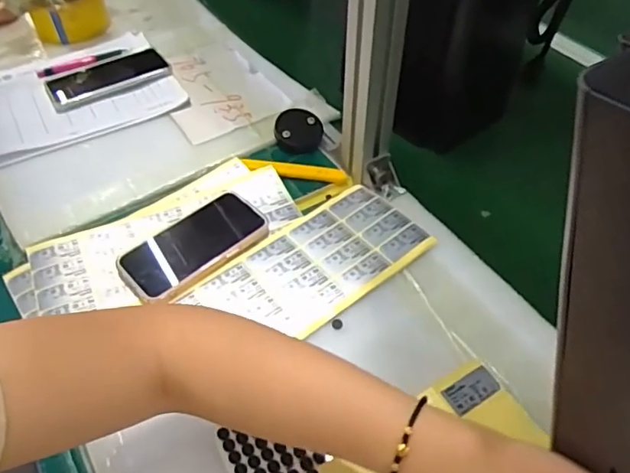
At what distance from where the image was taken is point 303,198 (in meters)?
0.624

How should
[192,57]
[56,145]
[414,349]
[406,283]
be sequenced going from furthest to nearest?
[192,57]
[56,145]
[406,283]
[414,349]

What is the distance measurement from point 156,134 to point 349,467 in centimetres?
47.2

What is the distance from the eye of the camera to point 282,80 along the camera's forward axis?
29.66 inches

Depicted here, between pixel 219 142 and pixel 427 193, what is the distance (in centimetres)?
26.1

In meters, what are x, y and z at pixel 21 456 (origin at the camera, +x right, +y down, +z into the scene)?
(-0.161, 0.120, 0.300)

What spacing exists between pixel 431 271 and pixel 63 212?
1.314ft

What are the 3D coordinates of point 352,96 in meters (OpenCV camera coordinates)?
(0.041, -0.153, 0.600)

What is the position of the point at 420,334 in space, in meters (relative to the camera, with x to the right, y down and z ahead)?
(0.095, 0.088, 0.492)

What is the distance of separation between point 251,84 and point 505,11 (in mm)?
337

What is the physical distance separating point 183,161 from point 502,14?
407 millimetres

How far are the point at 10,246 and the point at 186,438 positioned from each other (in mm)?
298

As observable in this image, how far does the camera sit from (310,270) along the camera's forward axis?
543mm

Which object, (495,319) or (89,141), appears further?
(89,141)

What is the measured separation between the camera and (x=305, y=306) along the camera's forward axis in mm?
523

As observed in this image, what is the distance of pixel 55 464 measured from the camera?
43.2 centimetres

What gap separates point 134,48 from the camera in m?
0.815

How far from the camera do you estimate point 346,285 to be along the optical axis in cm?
53.6

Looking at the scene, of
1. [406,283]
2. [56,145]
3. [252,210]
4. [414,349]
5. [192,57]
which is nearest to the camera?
[414,349]

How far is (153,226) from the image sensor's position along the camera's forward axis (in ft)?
1.962

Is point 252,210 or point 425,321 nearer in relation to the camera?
point 425,321

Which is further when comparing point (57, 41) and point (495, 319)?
point (57, 41)

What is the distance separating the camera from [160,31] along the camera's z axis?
86.3 cm
